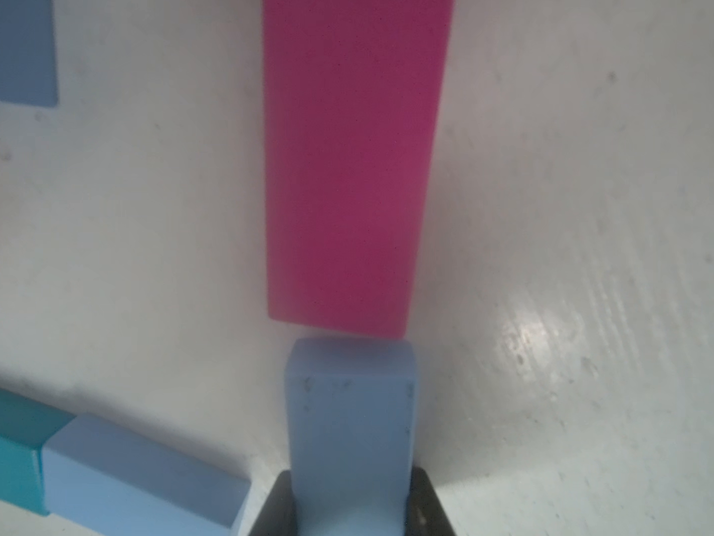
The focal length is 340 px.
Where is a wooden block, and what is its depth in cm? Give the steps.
Location: (125, 486)
Opposite edges: (43, 452), (235, 534)
Span in the image = sqrt((235 - 43)**2 + (534 - 452)**2) = 209 px
Real span ~ 5.6 cm
Distance = focal length * real span / span in the image = 340 * 5.6 / 209 = 9.1 cm
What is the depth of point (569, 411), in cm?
7.8
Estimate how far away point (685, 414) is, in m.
0.073
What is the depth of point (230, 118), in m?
0.067
